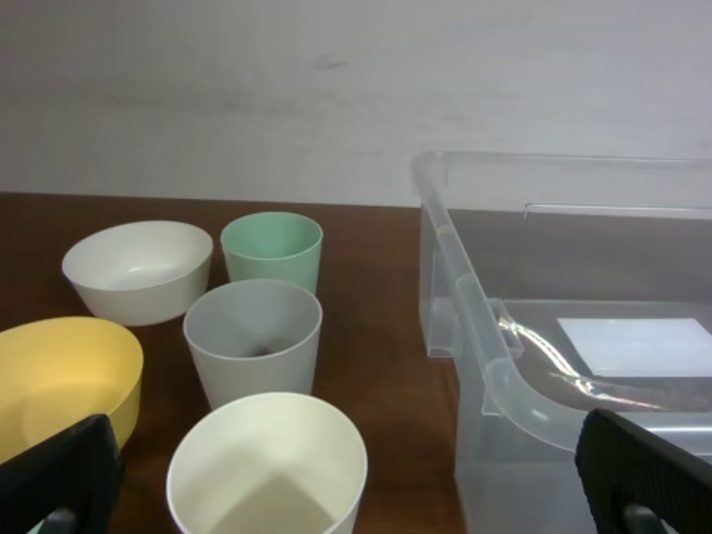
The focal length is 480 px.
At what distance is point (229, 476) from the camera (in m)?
0.22

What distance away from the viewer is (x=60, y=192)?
643 millimetres

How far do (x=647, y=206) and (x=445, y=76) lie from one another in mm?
273

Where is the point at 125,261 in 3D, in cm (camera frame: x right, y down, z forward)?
(-21.4, -0.5, 44.5)

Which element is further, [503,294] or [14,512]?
[503,294]

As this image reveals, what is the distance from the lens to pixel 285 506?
0.24m

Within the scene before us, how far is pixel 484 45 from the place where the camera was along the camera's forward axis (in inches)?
21.21

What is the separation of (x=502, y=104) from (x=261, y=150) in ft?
0.98

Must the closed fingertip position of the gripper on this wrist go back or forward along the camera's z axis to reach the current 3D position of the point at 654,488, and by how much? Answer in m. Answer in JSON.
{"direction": "back", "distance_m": 0.022}

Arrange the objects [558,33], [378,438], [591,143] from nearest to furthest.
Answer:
1. [378,438]
2. [558,33]
3. [591,143]

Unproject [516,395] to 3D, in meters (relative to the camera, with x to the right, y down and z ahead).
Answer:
(0.050, 0.040, 0.149)

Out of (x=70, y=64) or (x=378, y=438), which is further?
(x=70, y=64)

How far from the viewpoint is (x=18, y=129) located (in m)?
0.60

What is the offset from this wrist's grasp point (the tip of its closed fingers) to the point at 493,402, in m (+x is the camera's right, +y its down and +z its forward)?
(0.044, 0.008, 0.054)

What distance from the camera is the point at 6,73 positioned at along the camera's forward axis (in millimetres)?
571

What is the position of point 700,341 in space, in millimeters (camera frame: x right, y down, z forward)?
(285, 62, 394)

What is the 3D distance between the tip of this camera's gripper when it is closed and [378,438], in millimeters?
226

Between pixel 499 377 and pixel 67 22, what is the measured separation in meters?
0.62

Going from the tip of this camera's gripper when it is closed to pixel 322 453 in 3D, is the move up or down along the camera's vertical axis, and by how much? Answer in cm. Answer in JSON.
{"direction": "down", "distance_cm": 5.4}

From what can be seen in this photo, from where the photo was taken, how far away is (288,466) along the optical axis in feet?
0.77

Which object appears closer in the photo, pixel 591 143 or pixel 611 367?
pixel 611 367

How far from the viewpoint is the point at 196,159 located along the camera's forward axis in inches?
24.17

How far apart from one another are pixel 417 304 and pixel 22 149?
54.8cm

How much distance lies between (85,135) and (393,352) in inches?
19.35

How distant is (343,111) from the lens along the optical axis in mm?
580

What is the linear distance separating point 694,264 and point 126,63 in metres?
0.63

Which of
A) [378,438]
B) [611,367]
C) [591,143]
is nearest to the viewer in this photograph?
[378,438]
